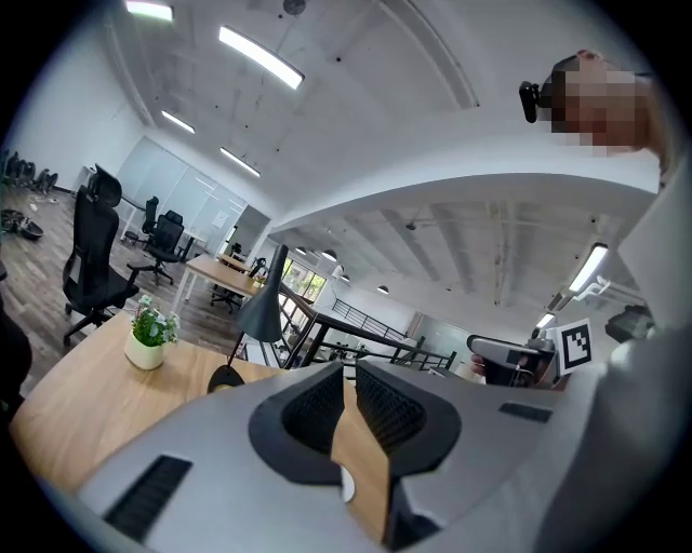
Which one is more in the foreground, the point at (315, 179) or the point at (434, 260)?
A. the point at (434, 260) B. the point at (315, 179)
B.
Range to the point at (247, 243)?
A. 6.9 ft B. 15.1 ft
B.
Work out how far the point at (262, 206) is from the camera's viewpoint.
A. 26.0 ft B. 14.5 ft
B.
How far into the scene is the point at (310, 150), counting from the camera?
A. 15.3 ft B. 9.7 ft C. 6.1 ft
B.
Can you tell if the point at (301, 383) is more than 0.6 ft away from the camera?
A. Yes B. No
B.
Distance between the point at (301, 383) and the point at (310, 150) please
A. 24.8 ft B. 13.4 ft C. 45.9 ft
B.
